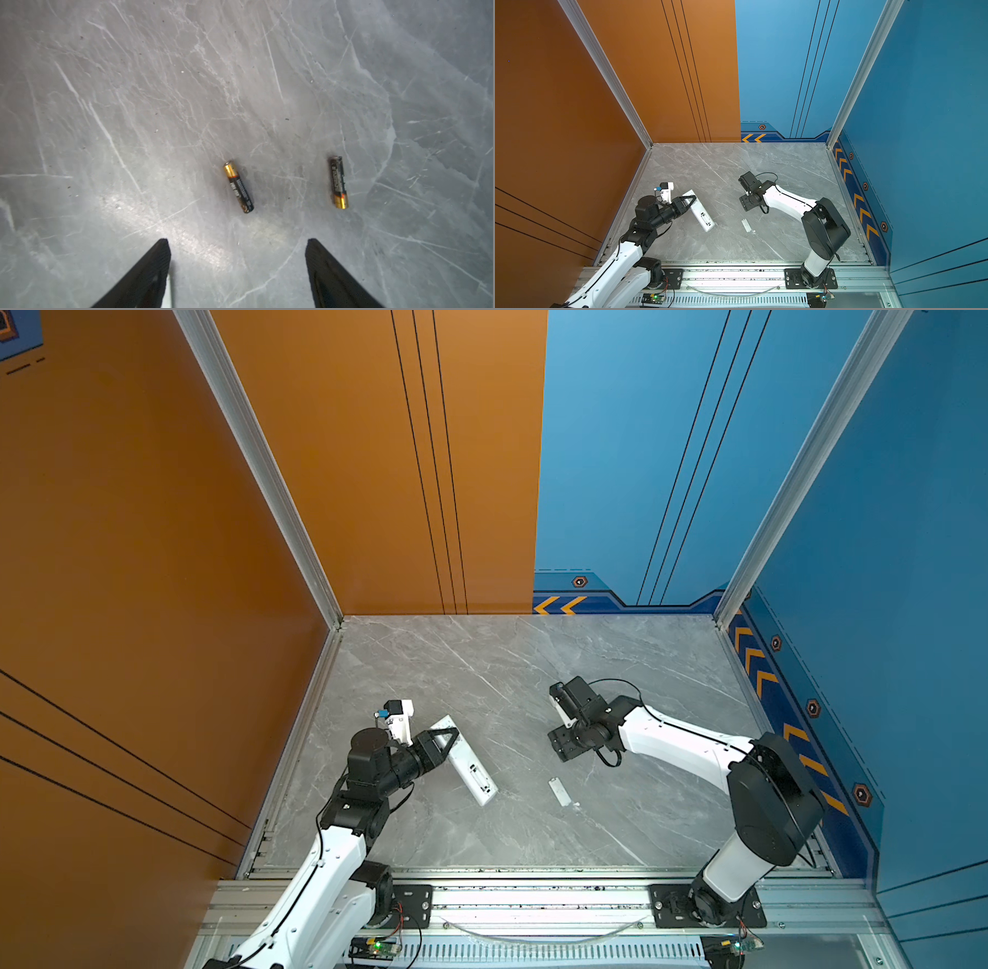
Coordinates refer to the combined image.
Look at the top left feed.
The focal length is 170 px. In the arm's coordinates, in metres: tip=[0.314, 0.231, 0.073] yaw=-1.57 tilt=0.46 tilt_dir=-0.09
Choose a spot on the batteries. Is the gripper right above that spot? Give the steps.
Batteries: at (238, 187)
Spot straight below the gripper: (235, 208)
Error right in the image ≈ 0.002 m
Error up in the image ≈ 0.020 m
Image right, in the arm's axes = (cos(yaw), sin(yaw)) = (cos(-1.57), sin(-1.57)) = (0.001, -1.000)
Image up, in the arm's axes = (-sin(yaw), cos(yaw)) = (1.000, 0.001)
Move = error right · image right + error up · image up = 0.002 · (0.001, -1.000) + 0.020 · (1.000, 0.001) = (0.020, -0.002) m
Target = tip + move = (0.314, 0.231) + (0.020, -0.002) = (0.334, 0.229) m
Distance to move = √(0.020² + (-0.002)²) = 0.02010 m
Lined up (within 0.02 m)? 0.02010 ≥ 0.02, so no
